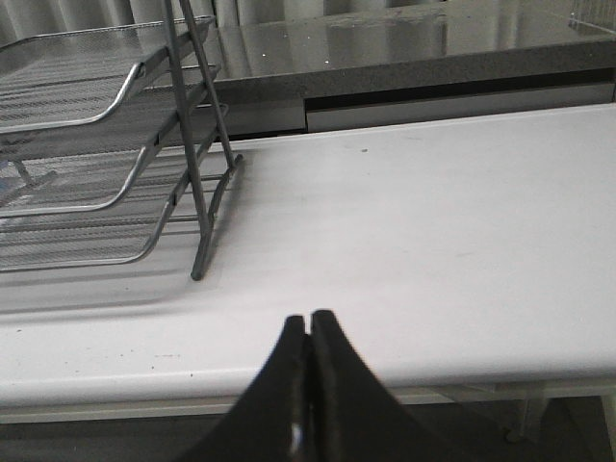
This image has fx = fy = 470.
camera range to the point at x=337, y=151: 661 mm
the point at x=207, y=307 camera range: 402 mm
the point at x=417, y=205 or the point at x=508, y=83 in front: the point at x=417, y=205
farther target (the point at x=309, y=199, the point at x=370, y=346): the point at x=309, y=199
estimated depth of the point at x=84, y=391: 346 mm
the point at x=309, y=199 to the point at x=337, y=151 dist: 138 mm
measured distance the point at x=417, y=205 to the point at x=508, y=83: 320 mm
